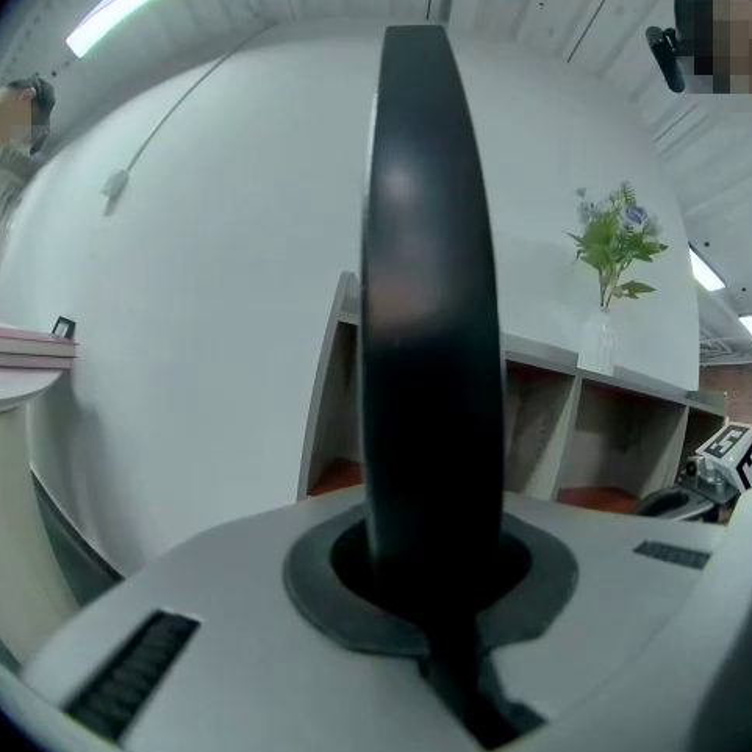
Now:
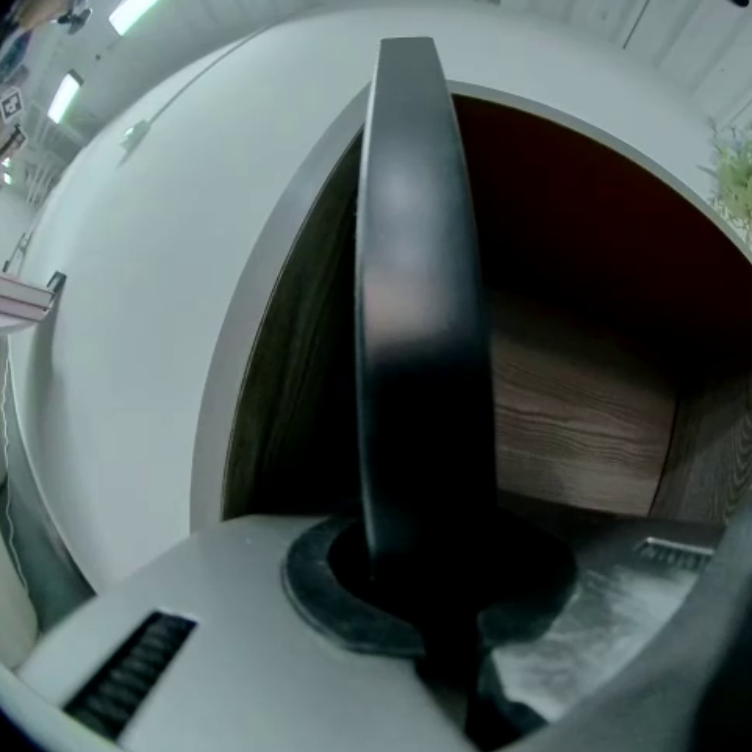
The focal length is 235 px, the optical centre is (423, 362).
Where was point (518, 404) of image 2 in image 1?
hidden
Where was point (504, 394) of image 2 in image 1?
hidden
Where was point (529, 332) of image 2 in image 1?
hidden
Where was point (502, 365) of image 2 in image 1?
hidden
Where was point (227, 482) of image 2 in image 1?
[315, 436]
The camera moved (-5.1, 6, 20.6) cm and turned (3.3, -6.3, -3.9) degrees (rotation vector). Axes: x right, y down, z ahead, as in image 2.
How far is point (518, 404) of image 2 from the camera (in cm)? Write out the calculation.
Match in image 1: hidden, so can't triangulate
Depth ≈ 17.4 cm
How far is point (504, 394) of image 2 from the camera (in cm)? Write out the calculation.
Match in image 1: hidden, so can't triangulate
Depth ≈ 17.4 cm
